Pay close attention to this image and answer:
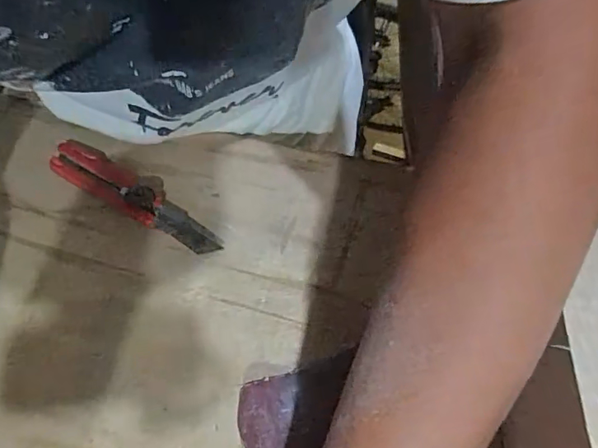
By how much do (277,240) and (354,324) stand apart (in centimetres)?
9.3

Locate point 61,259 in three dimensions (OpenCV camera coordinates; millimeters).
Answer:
(-174, 26, 368)

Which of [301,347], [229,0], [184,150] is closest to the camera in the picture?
[229,0]

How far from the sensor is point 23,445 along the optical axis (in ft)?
0.93

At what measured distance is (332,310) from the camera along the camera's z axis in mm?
332

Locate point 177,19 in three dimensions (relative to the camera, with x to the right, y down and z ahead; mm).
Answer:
(-62, -105, 257)

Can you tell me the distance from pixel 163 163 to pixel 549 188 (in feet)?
1.10

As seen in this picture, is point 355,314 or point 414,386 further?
point 355,314

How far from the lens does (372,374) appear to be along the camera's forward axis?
192mm

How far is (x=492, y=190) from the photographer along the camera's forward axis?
170 millimetres

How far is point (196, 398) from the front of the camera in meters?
0.30

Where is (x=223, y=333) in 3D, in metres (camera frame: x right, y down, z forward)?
(-0.049, 0.071, 0.328)

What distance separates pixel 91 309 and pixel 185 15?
0.659ft

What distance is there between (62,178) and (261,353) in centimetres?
23.5

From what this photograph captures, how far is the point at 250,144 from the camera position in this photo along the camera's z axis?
17.90 inches

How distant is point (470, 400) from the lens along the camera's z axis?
0.589 ft

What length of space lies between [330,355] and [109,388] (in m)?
0.14

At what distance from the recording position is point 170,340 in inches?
12.82

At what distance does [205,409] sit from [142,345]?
0.204 feet

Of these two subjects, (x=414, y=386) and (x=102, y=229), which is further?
(x=102, y=229)

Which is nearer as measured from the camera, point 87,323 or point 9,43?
point 9,43

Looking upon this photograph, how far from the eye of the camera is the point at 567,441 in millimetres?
197

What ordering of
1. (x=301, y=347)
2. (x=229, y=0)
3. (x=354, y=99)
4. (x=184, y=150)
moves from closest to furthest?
(x=229, y=0)
(x=301, y=347)
(x=184, y=150)
(x=354, y=99)
